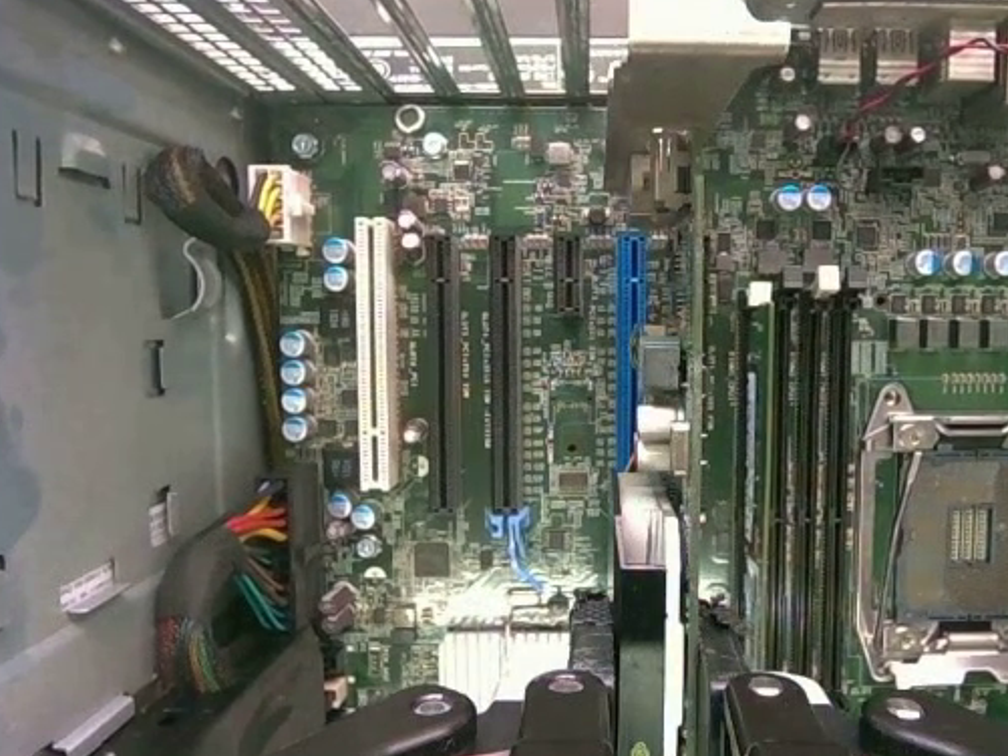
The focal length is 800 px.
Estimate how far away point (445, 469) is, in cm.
26.1
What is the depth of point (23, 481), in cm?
15.4
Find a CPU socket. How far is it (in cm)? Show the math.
Location: (972, 578)
Endpoints: (974, 413), (974, 672)
Apparent size = 672 - 413 = 259 px
Real size ≈ 8.7 cm
Distance from the camera = focal length × real size / apparent size = 800 × 8.7 / 259 = 26.9 cm
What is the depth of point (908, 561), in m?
0.27
